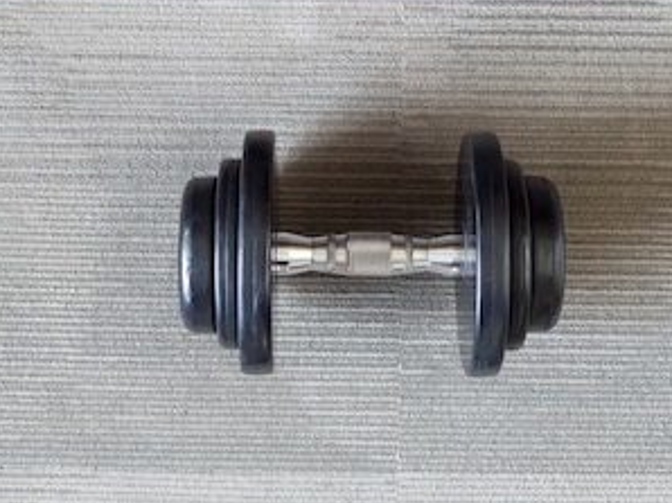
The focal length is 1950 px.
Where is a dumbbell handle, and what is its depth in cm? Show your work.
Position in the image: (368, 256)
Opposite edges: (271, 253), (474, 258)
Size in the image = √((474 − 271)² + (258 − 253)²) = 203 px
Physical size ≈ 14.4 cm
Distance from the camera = focal length × physical size / size in the image = 1950 × 14.4 / 203 = 138.3 cm
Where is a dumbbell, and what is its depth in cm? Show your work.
Position in the image: (476, 253)
Opposite edges: (179, 253), (562, 253)
Size in the image = 562 − 179 = 383 px
Physical size ≈ 26.9 cm
Distance from the camera = focal length × physical size / size in the image = 1950 × 26.9 / 383 = 137.0 cm
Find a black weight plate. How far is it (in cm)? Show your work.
Position in the image: (255, 253)
Opposite edges: (253, 373), (258, 131)
Size in the image = √((258 − 253)² + (373 − 131)²) = 242 px
Physical size ≈ 16.5 cm
Distance from the camera = focal length × physical size / size in the image = 1950 × 16.5 / 242 = 133.0 cm
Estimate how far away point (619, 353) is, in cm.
152.9
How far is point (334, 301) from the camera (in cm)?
153.3
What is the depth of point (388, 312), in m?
1.53
